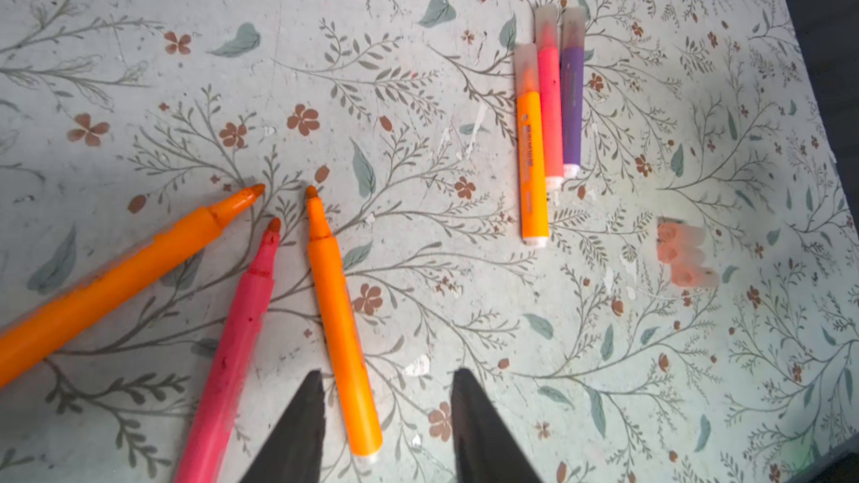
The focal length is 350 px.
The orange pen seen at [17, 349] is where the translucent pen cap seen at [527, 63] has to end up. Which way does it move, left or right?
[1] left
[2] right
[1] left
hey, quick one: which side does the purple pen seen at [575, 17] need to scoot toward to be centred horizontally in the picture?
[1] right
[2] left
[2] left
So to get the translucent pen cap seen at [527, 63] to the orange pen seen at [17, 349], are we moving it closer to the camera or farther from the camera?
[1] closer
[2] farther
[1] closer
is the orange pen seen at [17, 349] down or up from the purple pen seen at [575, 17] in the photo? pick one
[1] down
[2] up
[1] down
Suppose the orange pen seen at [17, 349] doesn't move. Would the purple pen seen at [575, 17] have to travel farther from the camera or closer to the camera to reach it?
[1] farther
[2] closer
[2] closer
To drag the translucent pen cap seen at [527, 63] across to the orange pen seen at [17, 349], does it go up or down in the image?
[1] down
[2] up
[1] down
